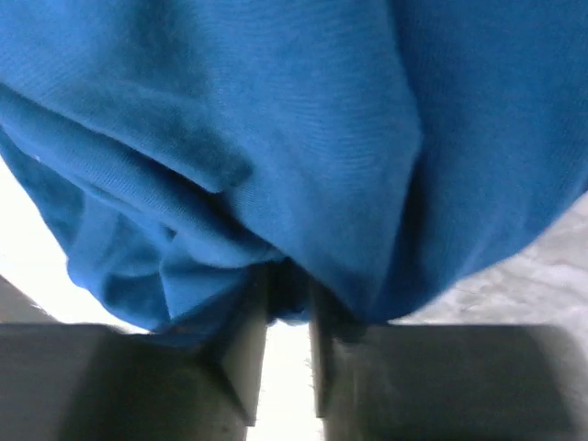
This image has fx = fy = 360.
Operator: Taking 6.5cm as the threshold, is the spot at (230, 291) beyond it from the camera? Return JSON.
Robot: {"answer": true}
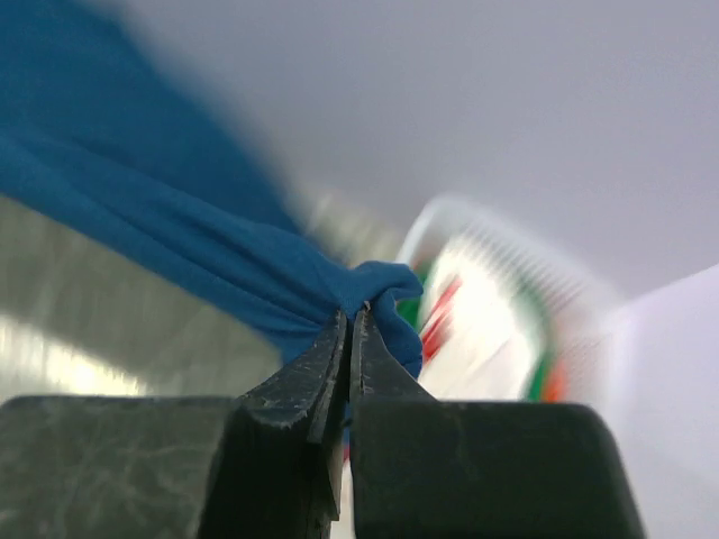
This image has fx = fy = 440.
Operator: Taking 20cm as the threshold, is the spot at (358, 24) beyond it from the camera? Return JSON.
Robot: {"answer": true}
